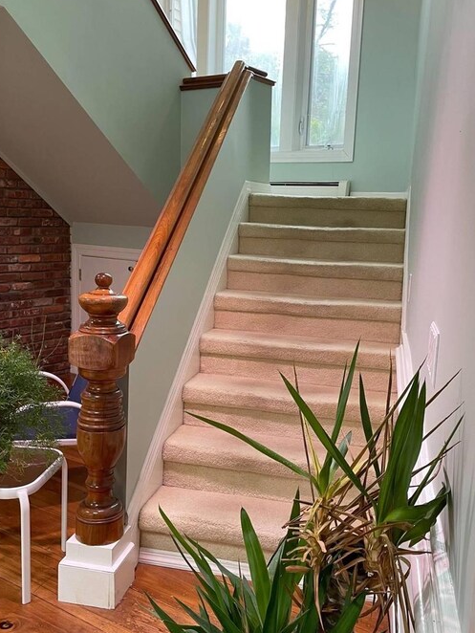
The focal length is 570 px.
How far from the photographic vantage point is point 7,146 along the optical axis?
3.76 meters

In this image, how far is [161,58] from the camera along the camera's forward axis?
373 cm

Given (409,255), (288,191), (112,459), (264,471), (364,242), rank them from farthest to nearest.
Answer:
(288,191) > (364,242) > (409,255) > (264,471) > (112,459)

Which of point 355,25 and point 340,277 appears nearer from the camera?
point 340,277

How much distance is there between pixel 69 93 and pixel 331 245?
1.65 m

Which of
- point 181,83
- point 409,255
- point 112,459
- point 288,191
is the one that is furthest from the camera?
point 288,191

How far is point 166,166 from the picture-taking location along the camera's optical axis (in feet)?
12.9

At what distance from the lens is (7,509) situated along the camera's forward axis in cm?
254

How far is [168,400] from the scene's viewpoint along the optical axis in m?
2.43

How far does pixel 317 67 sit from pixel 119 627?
450 cm

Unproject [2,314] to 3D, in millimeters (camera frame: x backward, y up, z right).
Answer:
(-4072, 16, -1675)

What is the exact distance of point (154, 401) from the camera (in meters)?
2.28

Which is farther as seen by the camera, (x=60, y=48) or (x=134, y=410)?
(x=60, y=48)

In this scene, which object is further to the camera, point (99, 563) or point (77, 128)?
point (77, 128)

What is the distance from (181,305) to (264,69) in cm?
346

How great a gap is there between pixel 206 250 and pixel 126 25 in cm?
156

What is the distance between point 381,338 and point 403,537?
1.94m

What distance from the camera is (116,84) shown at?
3.36 m

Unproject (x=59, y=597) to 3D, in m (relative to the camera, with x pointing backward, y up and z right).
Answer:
(-1.92, -0.95, -0.60)

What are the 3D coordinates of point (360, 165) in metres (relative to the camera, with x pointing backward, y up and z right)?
(-4.66, 1.24, 1.01)

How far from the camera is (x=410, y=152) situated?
435 centimetres

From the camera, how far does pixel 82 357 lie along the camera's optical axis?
5.86 ft

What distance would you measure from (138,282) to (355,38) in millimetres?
3474
